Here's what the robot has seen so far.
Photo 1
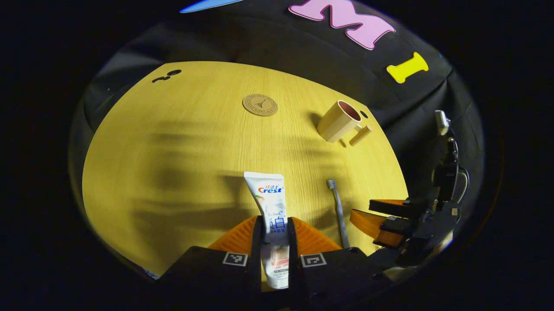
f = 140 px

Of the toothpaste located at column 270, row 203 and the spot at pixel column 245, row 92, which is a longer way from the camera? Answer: the spot at pixel column 245, row 92
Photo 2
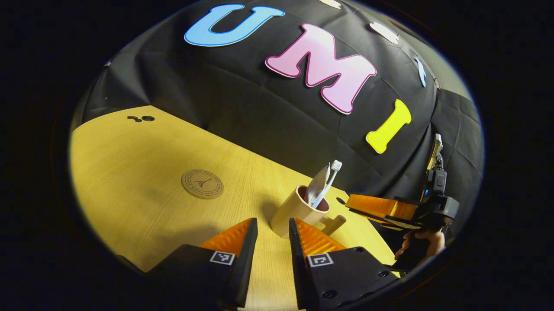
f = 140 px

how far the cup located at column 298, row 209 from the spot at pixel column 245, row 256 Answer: roughly 6.3 in
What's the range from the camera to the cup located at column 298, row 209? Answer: roughly 8.6 in
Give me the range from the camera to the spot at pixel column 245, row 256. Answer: roughly 2.8 in
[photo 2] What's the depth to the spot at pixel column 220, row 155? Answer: roughly 15.4 in
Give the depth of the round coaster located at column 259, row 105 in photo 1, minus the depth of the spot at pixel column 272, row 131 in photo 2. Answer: -6.5 in
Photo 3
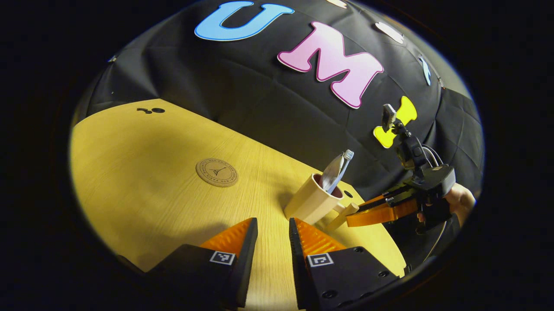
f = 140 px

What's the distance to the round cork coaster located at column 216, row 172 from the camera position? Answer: roughly 10.4 in
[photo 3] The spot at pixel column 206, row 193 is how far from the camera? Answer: roughly 8.1 in
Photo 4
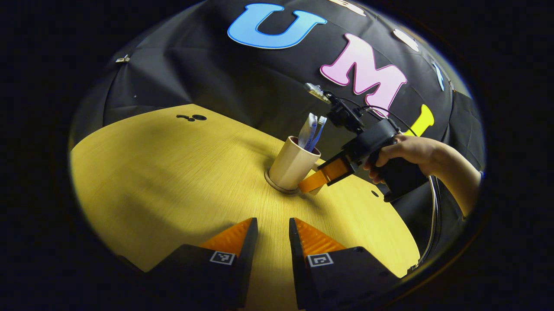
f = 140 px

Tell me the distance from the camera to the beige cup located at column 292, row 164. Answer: roughly 10.0 in
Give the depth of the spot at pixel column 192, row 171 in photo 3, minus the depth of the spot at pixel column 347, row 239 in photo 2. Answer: -2.4 in
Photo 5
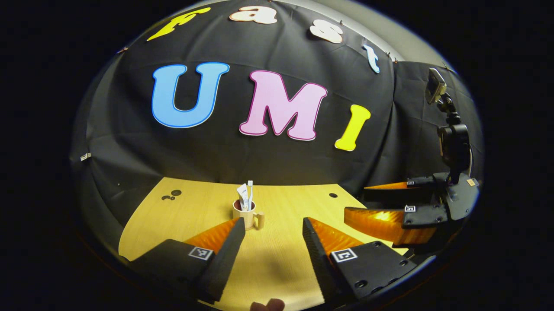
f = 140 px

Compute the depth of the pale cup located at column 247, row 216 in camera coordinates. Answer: roughly 15.9 in
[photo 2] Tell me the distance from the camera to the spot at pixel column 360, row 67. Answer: roughly 13.0 in
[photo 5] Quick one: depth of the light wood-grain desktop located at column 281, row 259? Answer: roughly 12.6 in
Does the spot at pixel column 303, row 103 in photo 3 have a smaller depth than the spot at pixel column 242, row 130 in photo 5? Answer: yep
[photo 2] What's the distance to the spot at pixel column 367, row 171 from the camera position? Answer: roughly 23.8 in
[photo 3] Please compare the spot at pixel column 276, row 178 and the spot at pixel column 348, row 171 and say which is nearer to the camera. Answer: the spot at pixel column 276, row 178
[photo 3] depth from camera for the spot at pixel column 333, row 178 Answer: roughly 8.7 in
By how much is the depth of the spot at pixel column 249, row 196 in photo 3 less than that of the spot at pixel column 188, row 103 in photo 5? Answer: 6.7 in
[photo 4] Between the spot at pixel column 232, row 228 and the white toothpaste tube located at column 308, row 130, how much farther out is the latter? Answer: roughly 6.1 in
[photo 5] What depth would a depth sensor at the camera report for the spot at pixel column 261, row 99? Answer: roughly 19.9 in
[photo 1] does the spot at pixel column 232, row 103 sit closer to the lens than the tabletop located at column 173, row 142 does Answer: nope
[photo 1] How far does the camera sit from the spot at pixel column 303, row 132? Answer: roughly 13.0 in
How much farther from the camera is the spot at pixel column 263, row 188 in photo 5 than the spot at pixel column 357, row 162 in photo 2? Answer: 6.1 in
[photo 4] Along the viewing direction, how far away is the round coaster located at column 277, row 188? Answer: roughly 11.1 in
